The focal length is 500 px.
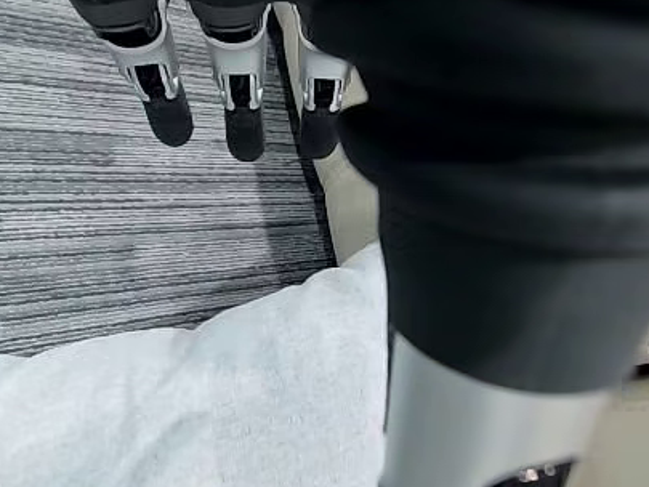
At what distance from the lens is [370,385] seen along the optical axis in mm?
275

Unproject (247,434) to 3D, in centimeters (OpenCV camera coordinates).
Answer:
(-4.0, 9.9, 25.2)

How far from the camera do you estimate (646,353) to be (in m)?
0.263

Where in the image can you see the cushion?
[119,458]

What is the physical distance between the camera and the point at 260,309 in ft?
1.030

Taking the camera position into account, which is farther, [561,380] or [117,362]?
[117,362]

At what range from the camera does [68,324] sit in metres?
0.365

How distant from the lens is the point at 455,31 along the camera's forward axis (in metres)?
0.049

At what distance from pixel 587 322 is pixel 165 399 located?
249mm

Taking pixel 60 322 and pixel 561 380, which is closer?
pixel 561 380

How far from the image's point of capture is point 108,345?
291 millimetres

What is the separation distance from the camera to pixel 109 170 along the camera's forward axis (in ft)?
1.406

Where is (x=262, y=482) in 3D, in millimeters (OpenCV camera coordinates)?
(-31, 117, 240)

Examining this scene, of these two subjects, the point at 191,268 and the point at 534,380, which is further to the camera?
the point at 191,268

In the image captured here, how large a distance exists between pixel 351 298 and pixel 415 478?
248mm

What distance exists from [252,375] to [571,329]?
240 millimetres

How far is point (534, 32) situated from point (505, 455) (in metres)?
0.045

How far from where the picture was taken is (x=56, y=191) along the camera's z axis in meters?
0.396
